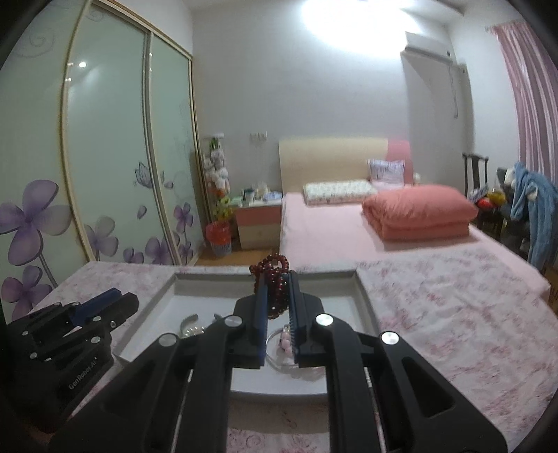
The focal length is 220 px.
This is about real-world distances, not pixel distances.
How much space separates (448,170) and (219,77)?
9.715ft

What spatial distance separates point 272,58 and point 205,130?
109.8 centimetres

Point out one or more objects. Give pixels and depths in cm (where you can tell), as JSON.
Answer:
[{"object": "shallow grey tray", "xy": [363, 298], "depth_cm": 27.8}, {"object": "silver bangle", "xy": [189, 319]}, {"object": "dark red bead bracelet", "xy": [274, 270]}]

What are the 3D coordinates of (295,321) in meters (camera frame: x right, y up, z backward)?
(0.007, -0.039, -0.082)

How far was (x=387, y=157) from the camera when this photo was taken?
6.530ft

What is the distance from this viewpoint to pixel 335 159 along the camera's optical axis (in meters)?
2.058

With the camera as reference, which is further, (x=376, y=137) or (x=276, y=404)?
(x=376, y=137)

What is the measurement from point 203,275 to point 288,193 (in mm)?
1916

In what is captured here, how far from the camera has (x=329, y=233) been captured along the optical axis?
1286mm

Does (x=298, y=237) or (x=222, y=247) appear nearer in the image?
(x=298, y=237)

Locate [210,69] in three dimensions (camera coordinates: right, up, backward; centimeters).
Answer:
(-75.6, 176.4, -182.6)

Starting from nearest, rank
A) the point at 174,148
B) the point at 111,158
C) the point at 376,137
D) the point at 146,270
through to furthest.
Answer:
the point at 146,270, the point at 111,158, the point at 174,148, the point at 376,137

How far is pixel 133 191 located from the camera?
1.181 m

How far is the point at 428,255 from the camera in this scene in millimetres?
382

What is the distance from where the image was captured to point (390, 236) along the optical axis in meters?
1.082

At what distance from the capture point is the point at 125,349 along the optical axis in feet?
0.657

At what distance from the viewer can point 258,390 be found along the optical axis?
0.181 meters

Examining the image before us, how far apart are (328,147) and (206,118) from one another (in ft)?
4.406
